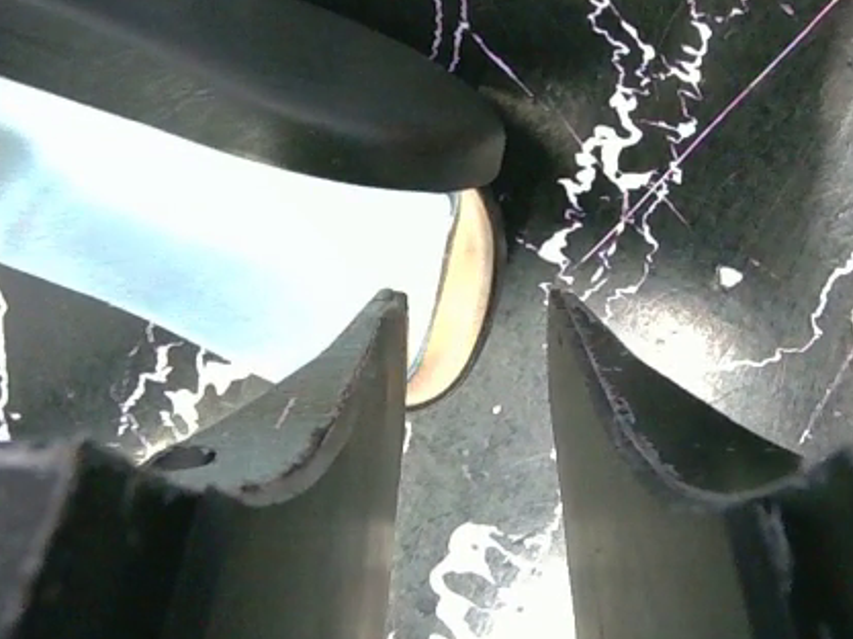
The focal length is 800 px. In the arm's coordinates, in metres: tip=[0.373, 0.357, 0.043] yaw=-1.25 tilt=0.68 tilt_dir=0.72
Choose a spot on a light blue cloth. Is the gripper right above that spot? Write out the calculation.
Light blue cloth: at (252, 259)
Spot straight below the gripper: (520, 265)
Offset right in the picture ≈ -0.061 m
Offset up in the picture ≈ -0.001 m
Picture right, in the arm's axes = (cos(yaw), sin(yaw)) = (cos(-1.25), sin(-1.25)) = (0.315, -0.949)
Picture up, in the arm's axes = (-sin(yaw), cos(yaw)) = (0.949, 0.315)
Move = offset right × picture right + offset up × picture up = -0.061 × (0.315, -0.949) + (-0.001) × (0.949, 0.315) = (-0.020, 0.058) m
New position = tip + move = (0.373, 0.357) + (-0.020, 0.058) = (0.353, 0.415) m
Distance to move = √((-0.020)² + 0.058²) = 0.061 m
Lined up (within 0.02 m)? 0.061 ≥ 0.02, so no
